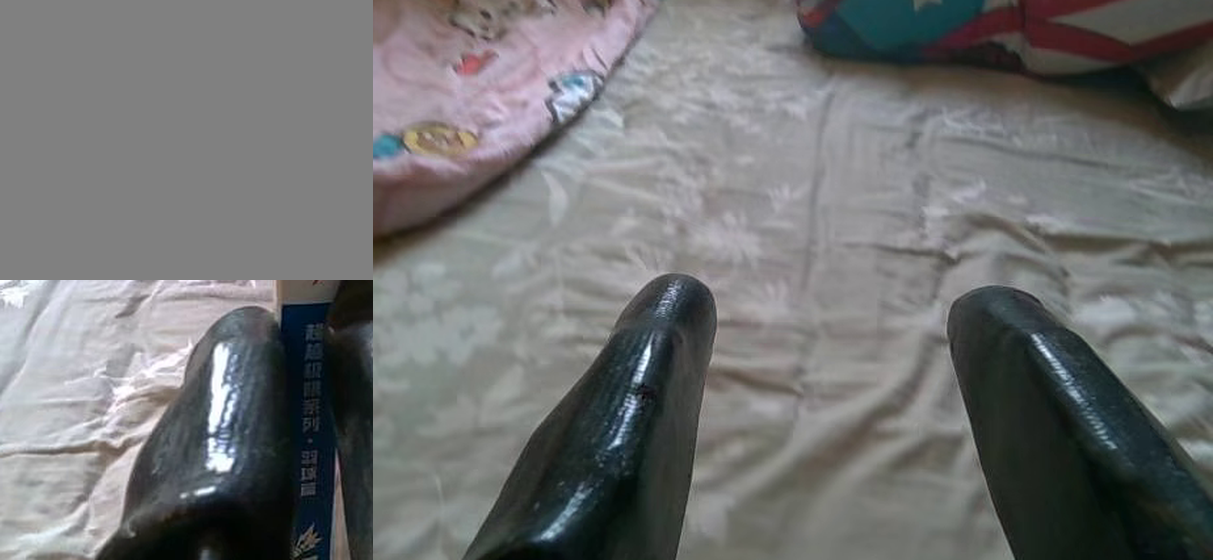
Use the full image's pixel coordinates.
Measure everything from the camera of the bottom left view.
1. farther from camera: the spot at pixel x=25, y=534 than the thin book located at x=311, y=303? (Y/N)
Y
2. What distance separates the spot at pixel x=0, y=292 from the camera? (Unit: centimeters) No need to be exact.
Around 89 cm.
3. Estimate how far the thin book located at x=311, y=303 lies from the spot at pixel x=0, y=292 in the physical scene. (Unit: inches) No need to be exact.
They're about 35 in apart.
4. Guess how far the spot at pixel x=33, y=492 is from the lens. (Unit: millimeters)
The spot at pixel x=33, y=492 sits about 604 mm away.
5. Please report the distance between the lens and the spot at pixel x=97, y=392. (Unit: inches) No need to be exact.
Roughly 27 in.
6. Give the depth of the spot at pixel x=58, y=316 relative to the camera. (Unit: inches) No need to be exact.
Approximately 32 in.
